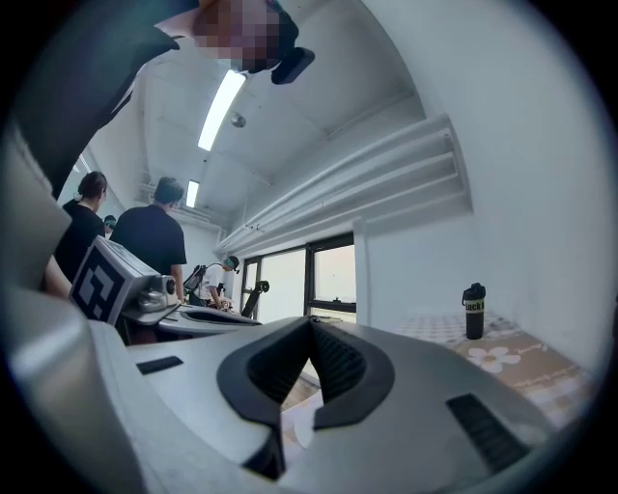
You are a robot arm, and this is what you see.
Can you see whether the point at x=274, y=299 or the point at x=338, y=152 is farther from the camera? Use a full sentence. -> Between the point at x=274, y=299 and the point at x=338, y=152, the greater distance from the camera belongs to the point at x=274, y=299.
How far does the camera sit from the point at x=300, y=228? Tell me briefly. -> The depth at the point at x=300, y=228 is 2.19 meters.
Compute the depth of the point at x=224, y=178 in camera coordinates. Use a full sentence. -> From where the picture was taken, the point at x=224, y=178 is about 3.09 meters away.
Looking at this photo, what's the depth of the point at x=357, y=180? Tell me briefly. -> The point at x=357, y=180 is at a depth of 1.23 meters.
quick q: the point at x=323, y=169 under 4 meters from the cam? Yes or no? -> yes
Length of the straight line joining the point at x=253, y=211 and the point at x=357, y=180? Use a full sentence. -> The distance separating the point at x=253, y=211 and the point at x=357, y=180 is roughly 2.89 meters.
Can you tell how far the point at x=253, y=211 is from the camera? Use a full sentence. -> In this image, the depth of the point at x=253, y=211 is roughly 3.44 meters.
